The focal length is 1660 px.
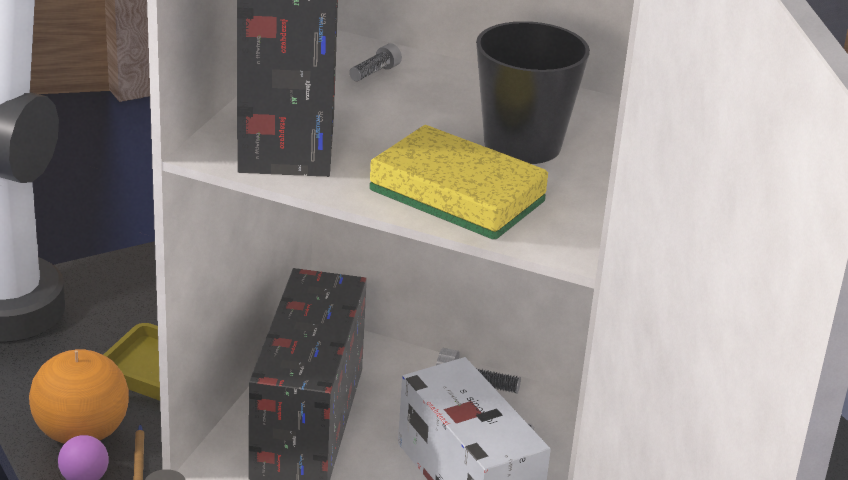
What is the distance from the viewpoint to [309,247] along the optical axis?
4.917 feet

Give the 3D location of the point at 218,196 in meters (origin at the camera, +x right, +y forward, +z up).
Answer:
(-0.159, 1.287, 0.034)

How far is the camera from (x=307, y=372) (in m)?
1.304

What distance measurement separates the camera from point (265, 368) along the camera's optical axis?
4.281 ft

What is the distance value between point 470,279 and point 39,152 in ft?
1.273

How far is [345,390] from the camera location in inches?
54.13

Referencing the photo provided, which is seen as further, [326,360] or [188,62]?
[326,360]

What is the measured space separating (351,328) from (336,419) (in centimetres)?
7.6

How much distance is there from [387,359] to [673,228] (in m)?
0.605

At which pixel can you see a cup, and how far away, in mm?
[529,96], 1170 mm

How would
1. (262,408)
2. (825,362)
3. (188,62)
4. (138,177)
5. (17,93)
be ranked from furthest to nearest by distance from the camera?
(138,177) > (17,93) > (262,408) > (188,62) > (825,362)

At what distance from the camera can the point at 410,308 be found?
149.4 cm

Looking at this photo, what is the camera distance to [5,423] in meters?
1.397

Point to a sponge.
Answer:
(459,181)

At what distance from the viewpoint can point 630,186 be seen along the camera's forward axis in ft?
3.307

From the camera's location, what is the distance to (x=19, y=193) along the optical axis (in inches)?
56.71

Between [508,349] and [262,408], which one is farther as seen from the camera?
[508,349]

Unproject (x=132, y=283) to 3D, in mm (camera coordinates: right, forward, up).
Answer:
(-278, 1582, -41)

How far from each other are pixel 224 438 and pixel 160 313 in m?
0.174
